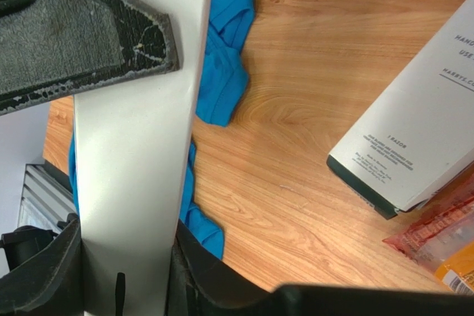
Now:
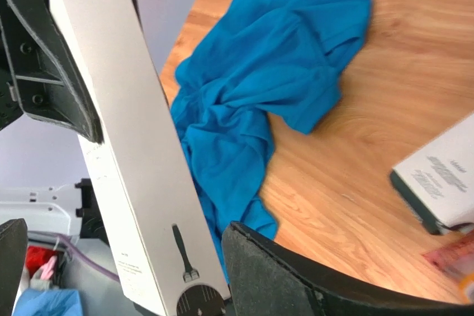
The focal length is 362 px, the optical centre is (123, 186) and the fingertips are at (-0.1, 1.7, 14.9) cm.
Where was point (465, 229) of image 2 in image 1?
[420, 206]
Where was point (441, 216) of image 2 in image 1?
[395, 201]
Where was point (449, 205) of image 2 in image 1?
[400, 187]
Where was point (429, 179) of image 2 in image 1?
[371, 161]
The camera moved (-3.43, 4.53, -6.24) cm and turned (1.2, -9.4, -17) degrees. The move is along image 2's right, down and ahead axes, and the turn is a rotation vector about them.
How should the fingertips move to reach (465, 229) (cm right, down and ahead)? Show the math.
Same point in image 1: (420, 206)
Lens distortion: small
Corrected for the turn = (420, 206) rotated by (-1.2, 9.4, 17) degrees = (512, 328)
Parallax in y = 328 − 229 = 99 px
Pixels from centre = 328 − 186 = 142 px
Depth = (focal length × move down − pixels from centre × move ahead) ÷ parallax = (362 × 4.53 − 142 × (-6.24)) ÷ 99 = (1639.86 − (-886.08)) ÷ 99 = 2525.94 ÷ 99 = 25.5 cm
Right of the camera ≈ 24.5 cm
Down from the camera ≈ 3.1 cm
From the fingertips = (right, down, depth) − fingertips = (24.5, 3.1, 25.5) − (-0.1, 1.7, 14.9) = (24.6, 1.4, 10.6) cm
Between the fingers? no
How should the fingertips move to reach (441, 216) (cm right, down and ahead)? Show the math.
Same point in image 1: (395, 201)
Lens distortion: small
Corrected for the turn = (395, 201) rotated by (-1.2, 9.4, 17) degrees = (481, 312)
Parallax in y = 312 − 216 = 96 px
Pixels from centre = 312 − 186 = 126 px
Depth = (focal length × move down − pixels from centre × move ahead) ÷ parallax = (362 × 4.53 − 126 × (-6.24)) ÷ 96 = (1639.86 − (-786.24)) ÷ 96 = 2426.1 ÷ 96 = 25.3 cm
Right of the camera ≈ 22.6 cm
Down from the camera ≈ 2.1 cm
From the fingertips = (right, down, depth) − fingertips = (22.6, 2.1, 25.3) − (-0.1, 1.7, 14.9) = (22.7, 0.4, 10.4) cm
Between the fingers? no
